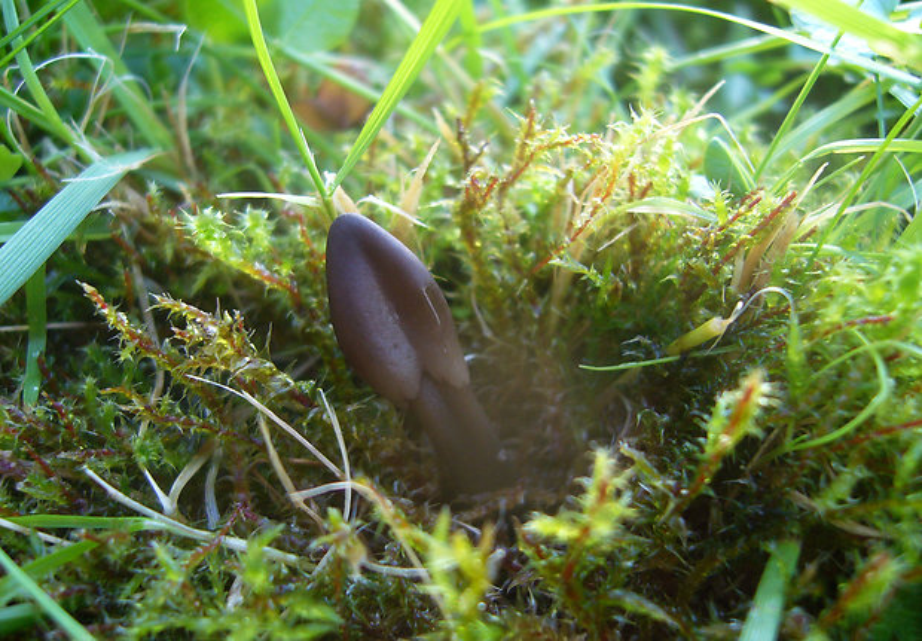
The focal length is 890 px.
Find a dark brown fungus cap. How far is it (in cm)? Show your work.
Pixel: (408, 348)
Edge pixels: (336, 220), (488, 488)
Span in pixels = sqrt((488 - 336)^2 + (488 - 220)^2) = 308 px
Physical span ≈ 4.0 cm
Depth = focal length * physical span / span in pixels = 890 * 4.0 / 308 = 11.6 cm
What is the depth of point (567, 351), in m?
0.135
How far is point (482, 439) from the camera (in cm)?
12.7
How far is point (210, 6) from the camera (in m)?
0.161
